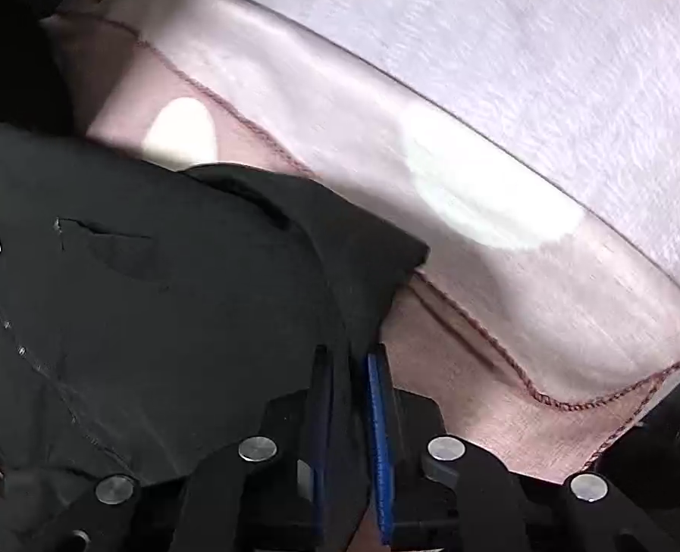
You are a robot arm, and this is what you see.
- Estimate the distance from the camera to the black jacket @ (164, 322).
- Roughly 23.1 cm from the viewpoint.
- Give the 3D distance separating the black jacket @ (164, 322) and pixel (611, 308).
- approx 20.7 cm
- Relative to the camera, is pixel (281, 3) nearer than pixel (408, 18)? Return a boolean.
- False
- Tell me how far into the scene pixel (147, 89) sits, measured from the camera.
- Roughly 27.2 cm from the viewpoint.
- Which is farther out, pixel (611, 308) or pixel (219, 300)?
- Pixel (219, 300) is the more distant one.
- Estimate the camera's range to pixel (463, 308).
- The depth is 18.1 cm.
